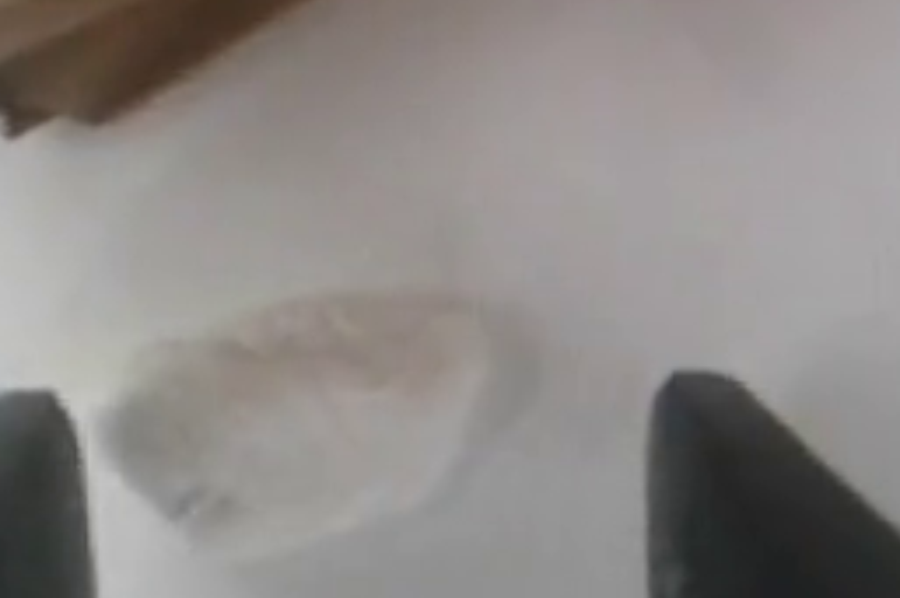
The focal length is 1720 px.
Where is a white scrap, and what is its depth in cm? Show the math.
Location: (288, 421)
Opposite edges: (125, 479), (527, 345)
Apparent size = √((527 − 125)² + (479 − 345)²) = 424 px
Actual size ≈ 3.4 cm
Depth = focal length × actual size / apparent size = 1720 × 3.4 / 424 = 13.8 cm
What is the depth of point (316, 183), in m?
0.138
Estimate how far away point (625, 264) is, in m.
0.137
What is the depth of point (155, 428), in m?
0.138
